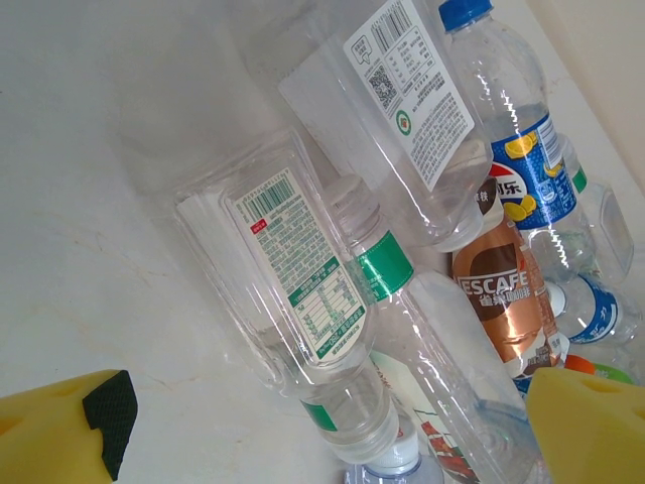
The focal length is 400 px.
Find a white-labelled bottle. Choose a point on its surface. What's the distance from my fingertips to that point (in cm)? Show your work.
Where the fingertips would meet: pixel (329, 388), depth ~ 9.4 cm
White-labelled bottle: pixel (595, 313), depth ~ 31.9 cm
Ahead = object depth - fingertip depth = 31.9 - 9.4 = 22.5 cm
Right of the fingertips ~ 21.9 cm
Down from the fingertips ~ 2.3 cm
Straight-line distance = sqrt(ahead**2 + right**2 + down**2) = sqrt(22.5**2 + 21.9**2 + 2.3**2) = 31.5 cm
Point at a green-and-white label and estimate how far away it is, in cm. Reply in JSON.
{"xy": [326, 301], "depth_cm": 15.5}
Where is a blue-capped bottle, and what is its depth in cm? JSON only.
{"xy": [498, 68], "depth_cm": 26.4}
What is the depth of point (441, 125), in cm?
21.4
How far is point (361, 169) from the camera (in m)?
0.20
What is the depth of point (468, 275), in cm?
27.2
